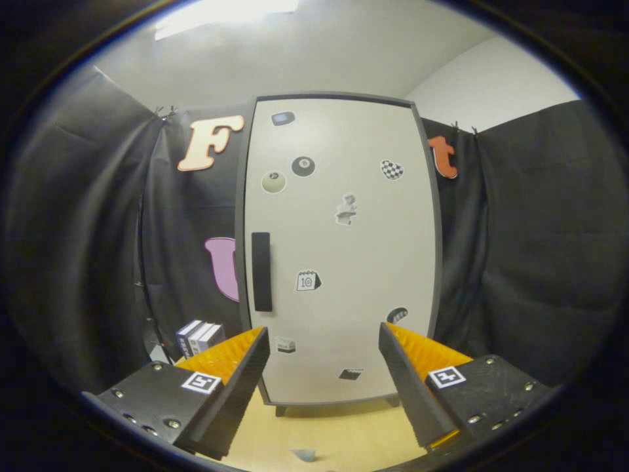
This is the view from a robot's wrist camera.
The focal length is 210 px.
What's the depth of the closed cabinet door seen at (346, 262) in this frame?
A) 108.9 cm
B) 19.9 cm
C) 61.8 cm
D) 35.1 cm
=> D)
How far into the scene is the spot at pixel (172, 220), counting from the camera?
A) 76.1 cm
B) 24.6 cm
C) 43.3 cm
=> A)
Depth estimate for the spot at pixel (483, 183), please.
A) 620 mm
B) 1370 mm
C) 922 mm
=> C)
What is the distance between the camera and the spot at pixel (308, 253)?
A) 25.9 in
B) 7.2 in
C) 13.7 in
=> C)
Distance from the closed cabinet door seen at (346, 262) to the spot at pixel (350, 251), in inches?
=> 0.9 in
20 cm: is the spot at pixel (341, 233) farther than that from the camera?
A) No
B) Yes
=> B)
